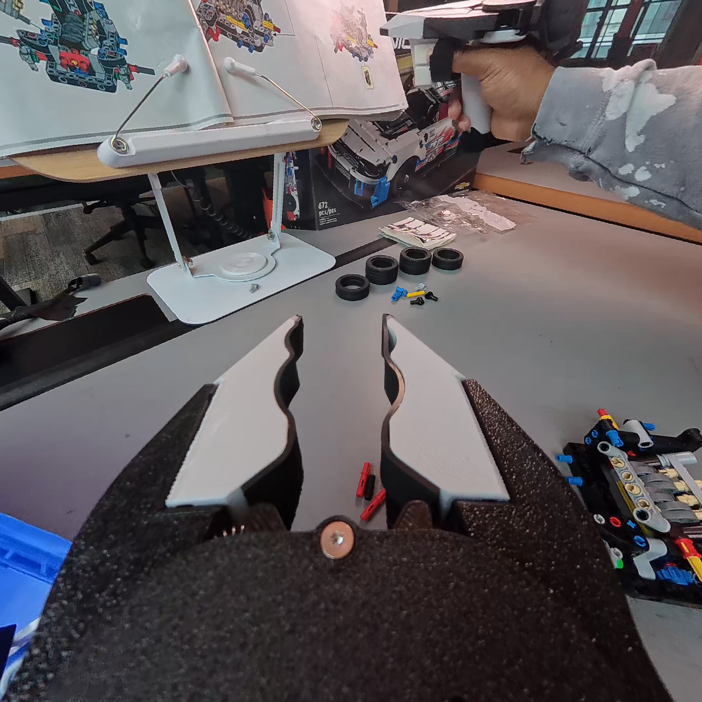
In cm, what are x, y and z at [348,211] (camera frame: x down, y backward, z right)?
(-25.2, -53.3, -0.4)

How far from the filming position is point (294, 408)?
0.819 feet

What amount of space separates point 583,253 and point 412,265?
0.28m

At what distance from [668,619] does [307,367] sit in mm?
273

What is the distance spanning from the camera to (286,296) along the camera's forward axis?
373 mm

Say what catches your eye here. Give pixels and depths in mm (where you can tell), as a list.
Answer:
- white book stand (243, 281): 392 mm
- grey table (532, 342): 308 mm
- blue bin (26, 562)
- partly built brick model (645, 505): 162 mm
- sticker sheet (418, 231): 496 mm

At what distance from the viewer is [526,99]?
0.29m

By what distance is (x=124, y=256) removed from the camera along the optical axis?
6.462 ft

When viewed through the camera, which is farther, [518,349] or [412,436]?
[518,349]

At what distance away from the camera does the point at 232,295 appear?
1.203ft

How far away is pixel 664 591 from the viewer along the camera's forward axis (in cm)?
15.2

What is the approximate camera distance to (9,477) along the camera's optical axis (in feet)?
0.68

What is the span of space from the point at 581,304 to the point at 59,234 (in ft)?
10.69

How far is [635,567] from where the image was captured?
0.16 m

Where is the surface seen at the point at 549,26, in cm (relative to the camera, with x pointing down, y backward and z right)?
(-29.3, -26.6, 18.0)

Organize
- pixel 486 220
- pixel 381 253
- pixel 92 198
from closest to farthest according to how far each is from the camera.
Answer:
pixel 381 253 → pixel 486 220 → pixel 92 198

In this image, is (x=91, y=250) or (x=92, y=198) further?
(x=91, y=250)

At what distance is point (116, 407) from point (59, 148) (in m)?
0.20
